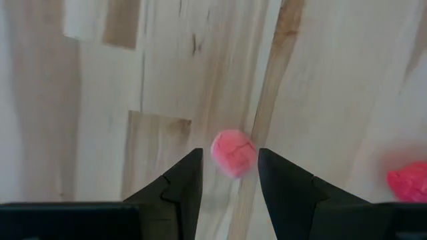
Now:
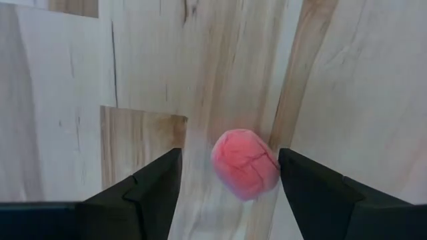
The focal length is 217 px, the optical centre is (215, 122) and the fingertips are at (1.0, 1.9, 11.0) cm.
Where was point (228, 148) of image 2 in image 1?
[222, 143]
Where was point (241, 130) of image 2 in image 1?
[231, 130]
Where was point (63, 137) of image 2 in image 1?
[98, 134]
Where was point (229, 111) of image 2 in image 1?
[222, 116]
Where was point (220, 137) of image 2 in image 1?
[216, 135]
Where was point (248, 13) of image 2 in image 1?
[235, 51]
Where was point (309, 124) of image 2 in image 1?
[279, 126]
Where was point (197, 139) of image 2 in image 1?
[198, 136]
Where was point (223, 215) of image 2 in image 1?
[216, 197]
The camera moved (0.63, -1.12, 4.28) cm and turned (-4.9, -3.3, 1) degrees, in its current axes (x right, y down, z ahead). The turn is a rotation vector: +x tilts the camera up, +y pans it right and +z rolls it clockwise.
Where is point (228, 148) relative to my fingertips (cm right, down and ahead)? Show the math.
Same point in image 1: (222, 143)
Lens distortion: small
With the camera's turn undone = (222, 143) rotated by (4.9, 3.3, -1) degrees = (235, 124)
Parallax in y = 124 - 148 = -24 px
Pixels from centre = 124 - 122 = 2 px
Depth = (focal length * move down - pixels from centre * move ahead) / parallax = (217 * (-1.12) - 2 * 4.28) / (-24) = (-243.04 - 8.56) / (-24) = -251.6 / (-24) = 10.5 cm
Right of the camera = (x - centre x) * depth / focal length = (228 - 215) * 10.5 / 217 = 0.6 cm
Down from the camera = (y - centre y) * depth / focal length = (148 - 122) * 10.5 / 217 = 1.3 cm
From the fingertips = (right, down, depth) - fingertips = (0.6, 1.3, 10.5) - (1.0, 1.9, 11.0) = (-0.4, -0.6, -0.5) cm
Between the fingers? yes
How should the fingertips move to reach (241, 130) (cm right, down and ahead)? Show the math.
Same point in image 1: (231, 130)
Lens distortion: small
With the camera's turn undone = (231, 130) rotated by (4.9, 3.3, -1) degrees = (244, 111)
Parallax in y = 111 - 130 = -19 px
Pixels from centre = 111 - 122 = -11 px
Depth = (focal length * move down - pixels from centre * move ahead) / parallax = (217 * (-1.12) - (-11) * 4.28) / (-19) = (-243.04 - (-47.08)) / (-19) = -195.96 / (-19) = 10.3 cm
Right of the camera = (x - centre x) * depth / focal length = (241 - 215) * 10.3 / 217 = 1.2 cm
Down from the camera = (y - centre y) * depth / focal length = (130 - 122) * 10.3 / 217 = 0.4 cm
From the fingertips = (right, down, depth) - fingertips = (1.2, 0.4, 10.3) - (1.0, 1.9, 11.0) = (0.2, -1.5, -0.7) cm
Between the fingers? maybe
